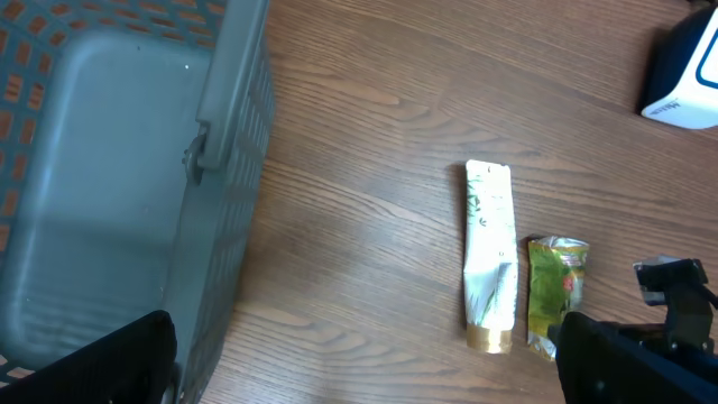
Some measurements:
1. need to line up on the gold cap, how much each way
In inches, please. Answer in a sentence.
Correction is 5.4 inches to the right and 9.2 inches down.
2. Which way is the basket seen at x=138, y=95 from the fingertips, left or right, and how far, in inches? Tell me briefly.
From here, 9.8 inches to the left.
